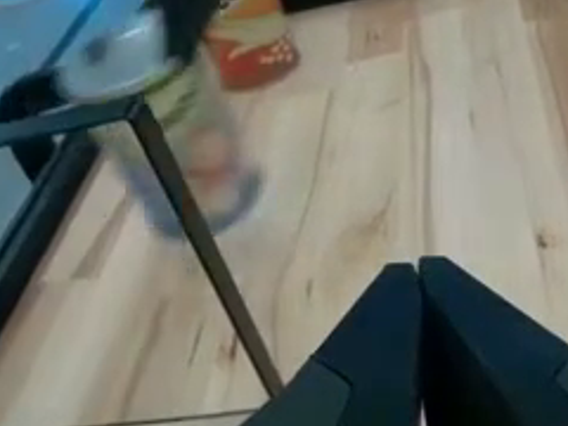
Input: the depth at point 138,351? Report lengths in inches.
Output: 15.9 in
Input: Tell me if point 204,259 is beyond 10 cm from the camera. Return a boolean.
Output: true
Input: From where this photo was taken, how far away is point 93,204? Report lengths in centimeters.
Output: 52.6 cm
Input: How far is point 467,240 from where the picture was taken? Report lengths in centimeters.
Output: 38.7 cm
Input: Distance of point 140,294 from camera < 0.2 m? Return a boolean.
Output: false
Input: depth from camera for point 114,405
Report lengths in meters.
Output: 0.382 m
